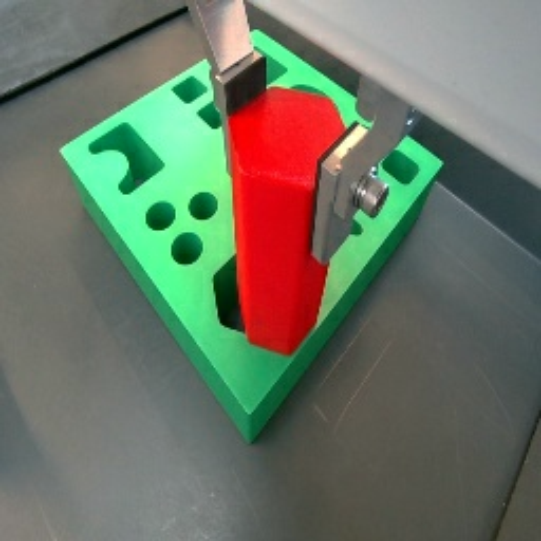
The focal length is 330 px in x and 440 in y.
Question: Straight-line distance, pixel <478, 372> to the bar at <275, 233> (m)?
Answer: Estimated: 0.208 m.

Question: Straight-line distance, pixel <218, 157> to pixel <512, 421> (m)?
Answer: Estimated: 0.265 m.

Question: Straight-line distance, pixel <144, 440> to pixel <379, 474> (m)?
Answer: Estimated: 0.156 m.

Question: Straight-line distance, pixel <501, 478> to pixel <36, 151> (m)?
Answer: Estimated: 0.456 m.

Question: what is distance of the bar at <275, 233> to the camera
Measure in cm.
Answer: I'd estimate 13.3 cm.

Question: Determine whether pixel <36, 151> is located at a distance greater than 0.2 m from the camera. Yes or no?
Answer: yes

